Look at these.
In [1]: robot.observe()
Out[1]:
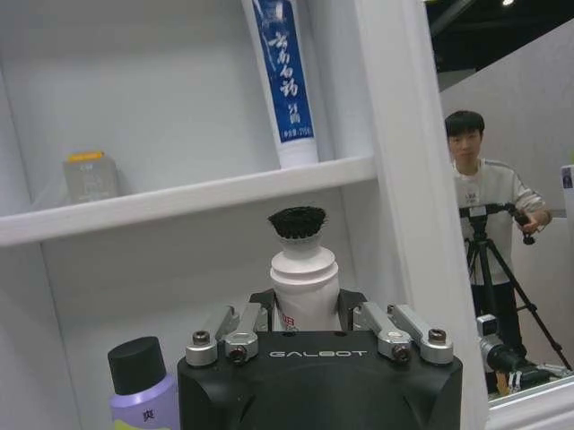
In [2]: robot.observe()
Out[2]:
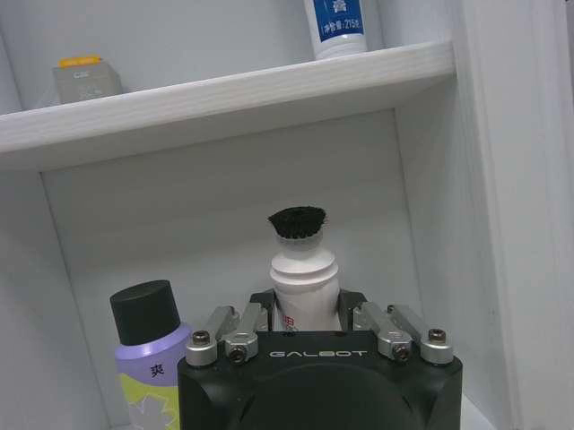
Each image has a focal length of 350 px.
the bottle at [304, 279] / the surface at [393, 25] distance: 17.7 centimetres.
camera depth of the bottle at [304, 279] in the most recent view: 19.3 centimetres.
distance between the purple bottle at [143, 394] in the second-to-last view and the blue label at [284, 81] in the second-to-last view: 24.8 centimetres.
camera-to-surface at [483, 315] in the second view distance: 19.0 centimetres.
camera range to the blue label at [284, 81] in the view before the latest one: 27.6 centimetres.
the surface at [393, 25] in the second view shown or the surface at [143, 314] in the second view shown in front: The surface at [143, 314] in the second view shown.
